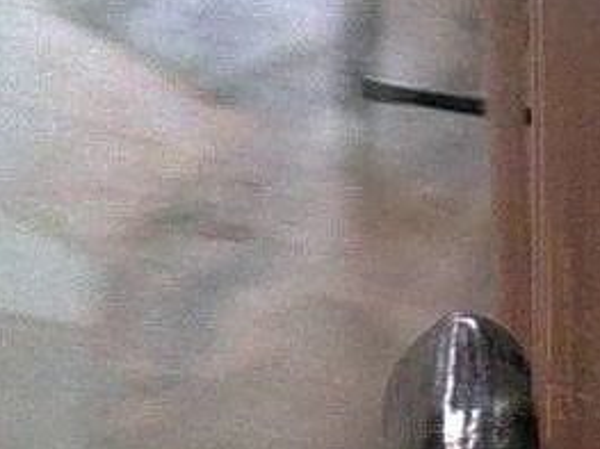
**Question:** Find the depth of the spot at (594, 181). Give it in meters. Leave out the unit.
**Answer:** 0.068

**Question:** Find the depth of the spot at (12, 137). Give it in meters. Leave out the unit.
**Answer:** 0.959

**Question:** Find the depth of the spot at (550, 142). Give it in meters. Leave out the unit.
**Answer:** 0.068

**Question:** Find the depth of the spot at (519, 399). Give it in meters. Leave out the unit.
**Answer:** 0.070

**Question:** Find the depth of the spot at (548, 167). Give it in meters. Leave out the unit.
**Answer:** 0.069

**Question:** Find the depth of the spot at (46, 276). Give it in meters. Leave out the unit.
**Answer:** 0.876

